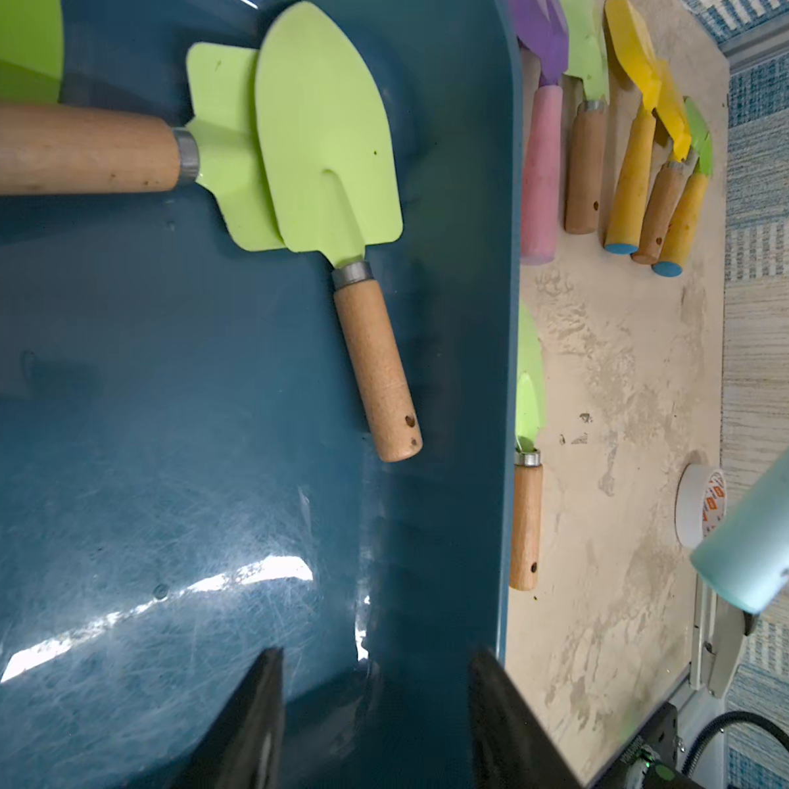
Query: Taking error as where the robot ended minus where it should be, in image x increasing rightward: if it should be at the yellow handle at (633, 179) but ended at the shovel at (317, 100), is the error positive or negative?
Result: Negative
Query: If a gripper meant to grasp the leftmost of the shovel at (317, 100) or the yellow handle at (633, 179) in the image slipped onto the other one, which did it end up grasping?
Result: The yellow handle
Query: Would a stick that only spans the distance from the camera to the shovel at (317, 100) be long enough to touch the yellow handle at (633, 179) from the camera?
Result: No
